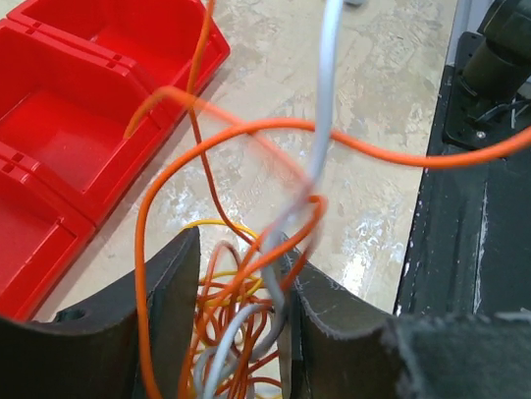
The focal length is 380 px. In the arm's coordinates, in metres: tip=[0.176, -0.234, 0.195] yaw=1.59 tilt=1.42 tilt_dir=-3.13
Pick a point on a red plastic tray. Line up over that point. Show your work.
Red plastic tray: at (114, 15)
Where the gripper would land: (230, 334)
Offset right in the image ≈ -0.146 m
Offset up in the image ≈ 0.344 m
Image right, in the arm's axes = (cos(yaw), sin(yaw)) = (cos(1.59), sin(1.59)) = (-0.019, 1.000)
Image up, in the arm's axes = (-sin(yaw), cos(yaw)) = (-1.000, -0.019)
Move = offset right * image right + offset up * image up = -0.146 * (-0.019, 1.000) + 0.344 * (-1.000, -0.019) = (-0.341, -0.153) m
Goal = tip + move = (0.176, -0.234) + (-0.341, -0.153) = (-0.165, -0.387) m
Length of the move = sqrt((-0.341)^2 + (-0.153)^2) = 0.374 m
Lined up to begin with (within 0.02 m)? 0.374 >= 0.02, so no
